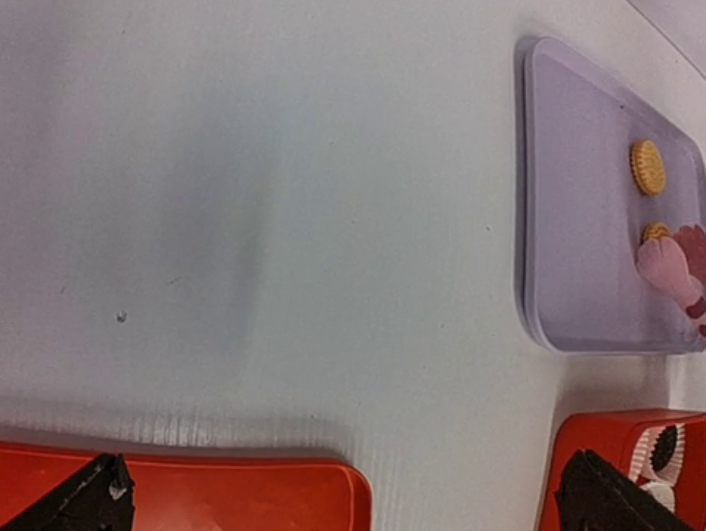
Question: depth from camera for pixel (324, 400)
Report lengths in mm. A rough figure will do.
Answer: 226

Question: which of pixel (619, 308) and pixel (377, 370) does the camera see from farther away
Answer: pixel (619, 308)

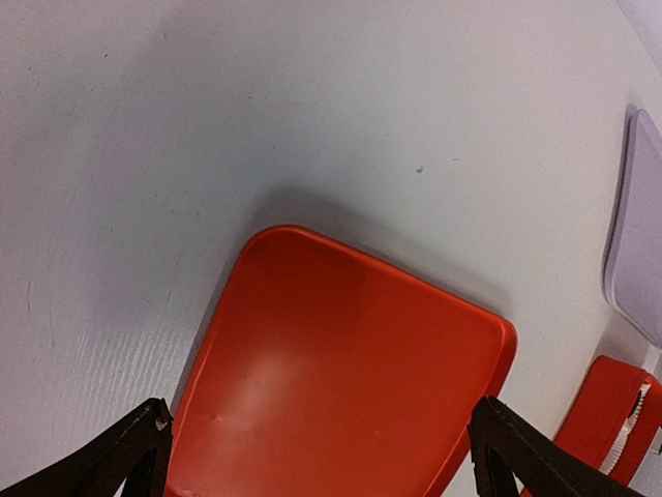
Question: depth from camera for pixel (375, 192)
Report lengths in mm. A rough figure will do.
Answer: 177

Question: which of pixel (85, 252) and pixel (401, 369) does the camera see from farther away
Answer: pixel (401, 369)

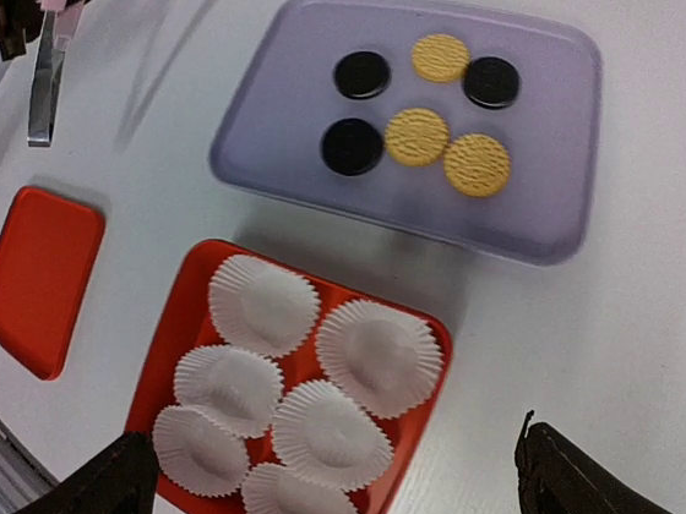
Question: depth from camera for pixel (20, 14)
Report lengths in mm. A rough figure will do.
Answer: 248

Question: which of pixel (426, 135) and pixel (70, 65) does the camera see from farther away
Answer: pixel (70, 65)

